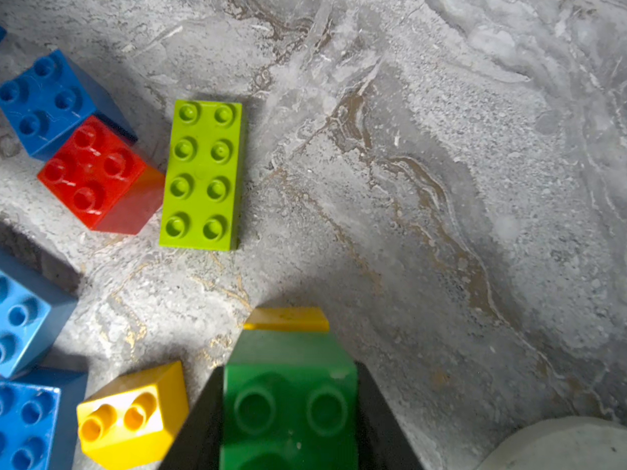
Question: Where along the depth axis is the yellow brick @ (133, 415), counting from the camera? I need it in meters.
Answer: Seen from the camera, the yellow brick @ (133, 415) lies at a depth of 0.129 meters.

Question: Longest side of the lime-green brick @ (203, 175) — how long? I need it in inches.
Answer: Based on the photo, the length of the lime-green brick @ (203, 175) is estimated at 2.5 inches.

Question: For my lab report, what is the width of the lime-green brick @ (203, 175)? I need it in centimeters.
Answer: Edge to edge, the lime-green brick @ (203, 175) spans 3.4 centimeters.

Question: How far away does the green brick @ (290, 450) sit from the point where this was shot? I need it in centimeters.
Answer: From the lens, the green brick @ (290, 450) is about 7.6 centimeters away.

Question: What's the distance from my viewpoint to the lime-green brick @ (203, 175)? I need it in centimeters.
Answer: From the lens, the lime-green brick @ (203, 175) is about 15.1 centimeters away.

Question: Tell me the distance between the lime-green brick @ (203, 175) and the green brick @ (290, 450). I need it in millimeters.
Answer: From the lime-green brick @ (203, 175) to the green brick @ (290, 450) it is 105 millimeters.

